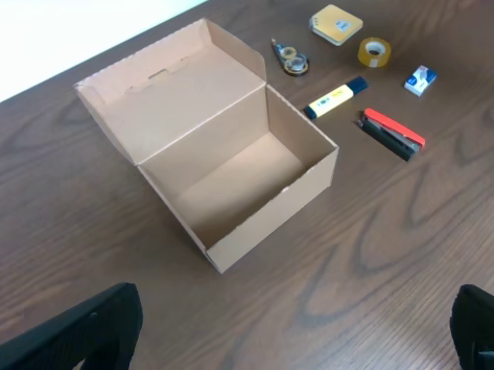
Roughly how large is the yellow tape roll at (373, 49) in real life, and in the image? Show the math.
Physical size ≈ 5.4 cm
Opposite edges: (358, 52), (390, 52)
Size in pixels = 390 − 358 = 32 px
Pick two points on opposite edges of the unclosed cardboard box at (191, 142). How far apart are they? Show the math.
Physical size ≈ 19.2 cm
Opposite edges: (148, 179), (266, 82)
Size in pixels = √((266 − 148)² + (179 − 82)²) = 153 px
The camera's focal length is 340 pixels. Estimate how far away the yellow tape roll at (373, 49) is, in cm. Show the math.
Distance = focal length × physical size / size in pixels = 340 × 5.4 / 32 = 57.4 cm
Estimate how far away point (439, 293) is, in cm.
42.1
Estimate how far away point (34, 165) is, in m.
0.494
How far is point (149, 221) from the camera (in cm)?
45.8
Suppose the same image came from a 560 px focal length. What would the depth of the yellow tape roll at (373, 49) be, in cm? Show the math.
Distance = focal length × physical size / size in pixels = 560 × 5.4 / 32 = 94.5 cm
